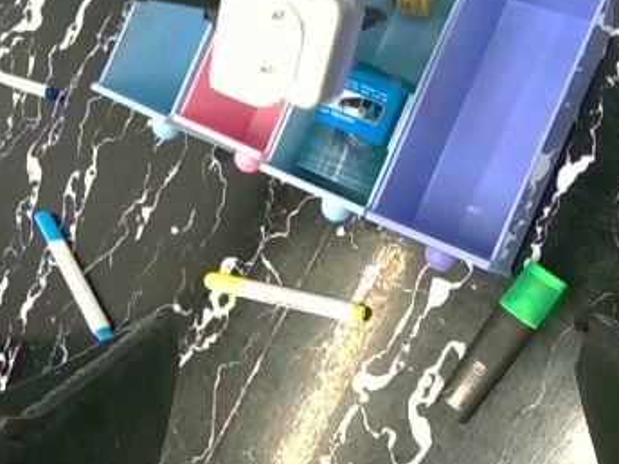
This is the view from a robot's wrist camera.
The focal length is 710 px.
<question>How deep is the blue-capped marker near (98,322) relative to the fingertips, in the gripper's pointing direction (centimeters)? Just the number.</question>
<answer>21.7</answer>
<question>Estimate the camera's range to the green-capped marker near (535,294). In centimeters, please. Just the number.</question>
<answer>41.1</answer>
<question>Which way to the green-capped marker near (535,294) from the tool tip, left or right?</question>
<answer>right</answer>
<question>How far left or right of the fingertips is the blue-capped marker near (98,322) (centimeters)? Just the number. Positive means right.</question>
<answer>-21.2</answer>
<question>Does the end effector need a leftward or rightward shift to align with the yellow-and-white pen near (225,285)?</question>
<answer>left</answer>
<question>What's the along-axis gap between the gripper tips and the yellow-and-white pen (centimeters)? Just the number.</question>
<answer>21.8</answer>
